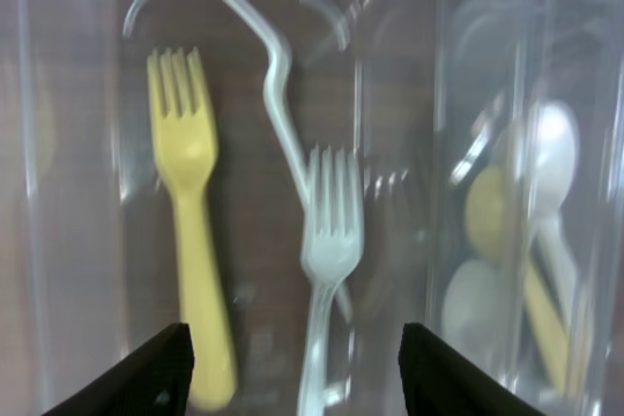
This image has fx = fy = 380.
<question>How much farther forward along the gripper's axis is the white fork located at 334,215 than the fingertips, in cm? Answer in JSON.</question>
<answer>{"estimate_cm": 9.6}</answer>
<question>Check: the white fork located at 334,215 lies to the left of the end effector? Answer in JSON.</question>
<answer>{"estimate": false}</answer>
